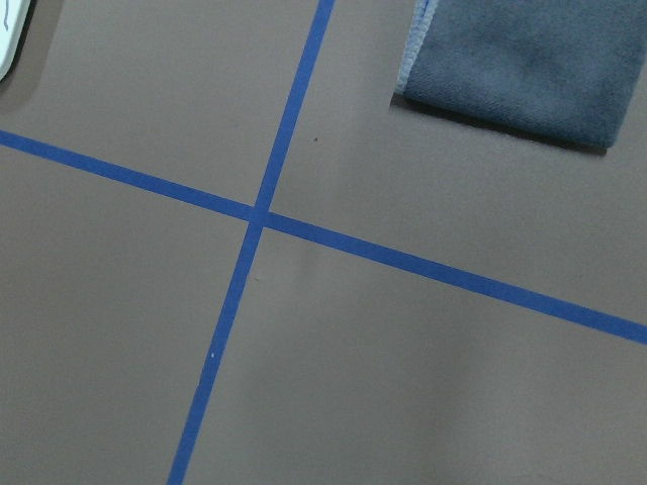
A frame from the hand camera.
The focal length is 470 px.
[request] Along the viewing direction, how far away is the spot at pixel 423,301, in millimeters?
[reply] 277
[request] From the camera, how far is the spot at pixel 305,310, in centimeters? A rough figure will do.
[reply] 29
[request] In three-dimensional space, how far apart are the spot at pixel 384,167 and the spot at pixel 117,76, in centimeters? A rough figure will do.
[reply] 19
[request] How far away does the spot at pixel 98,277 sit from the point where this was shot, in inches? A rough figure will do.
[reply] 12
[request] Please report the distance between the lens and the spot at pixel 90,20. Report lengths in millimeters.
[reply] 324
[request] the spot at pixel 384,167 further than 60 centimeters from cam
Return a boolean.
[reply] False
